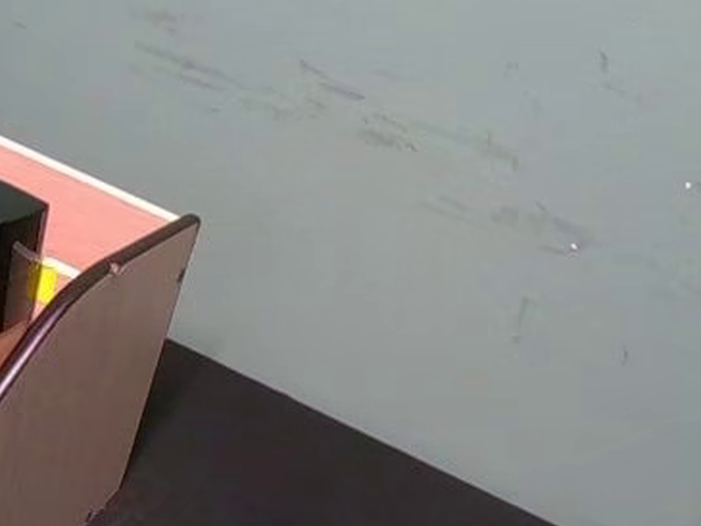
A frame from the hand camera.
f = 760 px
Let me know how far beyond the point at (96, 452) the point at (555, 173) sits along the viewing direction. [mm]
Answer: 124
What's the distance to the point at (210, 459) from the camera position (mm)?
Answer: 379
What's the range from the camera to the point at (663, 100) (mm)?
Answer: 387
